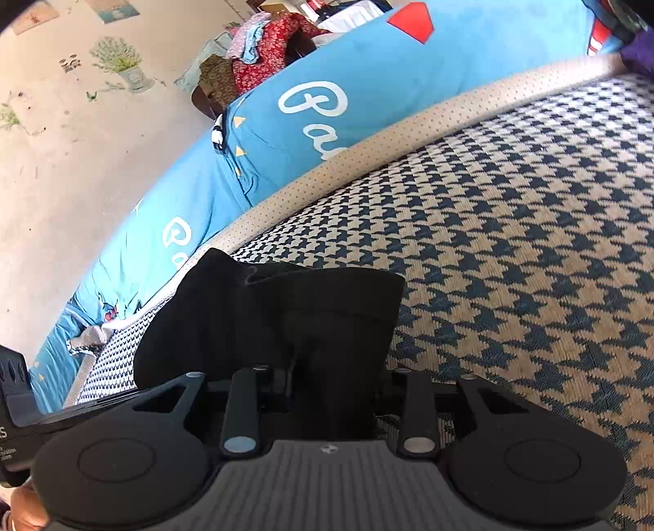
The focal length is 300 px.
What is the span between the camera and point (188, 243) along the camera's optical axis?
1.588 ft

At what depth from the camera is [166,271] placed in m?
0.52

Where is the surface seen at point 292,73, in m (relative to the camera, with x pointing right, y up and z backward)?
(-0.049, 0.285, -0.341)

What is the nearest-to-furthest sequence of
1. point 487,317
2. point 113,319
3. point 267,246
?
point 487,317, point 267,246, point 113,319

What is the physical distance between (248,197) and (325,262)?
0.727ft

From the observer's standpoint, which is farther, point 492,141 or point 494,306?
point 492,141

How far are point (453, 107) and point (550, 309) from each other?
272 mm

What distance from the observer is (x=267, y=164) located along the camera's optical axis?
1.319ft

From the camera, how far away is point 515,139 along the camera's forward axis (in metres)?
0.23

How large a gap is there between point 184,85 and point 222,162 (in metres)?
1.24

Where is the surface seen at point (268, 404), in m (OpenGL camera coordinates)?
(-0.019, -0.039, -0.091)

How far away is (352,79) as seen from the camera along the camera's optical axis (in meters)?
0.32

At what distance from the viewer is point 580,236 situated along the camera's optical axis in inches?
5.45

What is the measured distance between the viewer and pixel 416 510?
0.128 feet

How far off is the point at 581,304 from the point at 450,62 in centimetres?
32.2

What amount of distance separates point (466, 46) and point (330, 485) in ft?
1.40

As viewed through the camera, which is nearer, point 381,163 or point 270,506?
point 270,506

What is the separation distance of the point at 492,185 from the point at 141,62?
1.81 metres

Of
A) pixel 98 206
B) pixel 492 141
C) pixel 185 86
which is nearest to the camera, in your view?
pixel 492 141

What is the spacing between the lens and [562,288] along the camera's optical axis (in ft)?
0.43

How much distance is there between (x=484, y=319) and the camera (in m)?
0.16

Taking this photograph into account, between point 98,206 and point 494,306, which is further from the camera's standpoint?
point 98,206

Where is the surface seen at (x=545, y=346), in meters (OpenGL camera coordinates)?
(0.110, -0.032, -0.123)
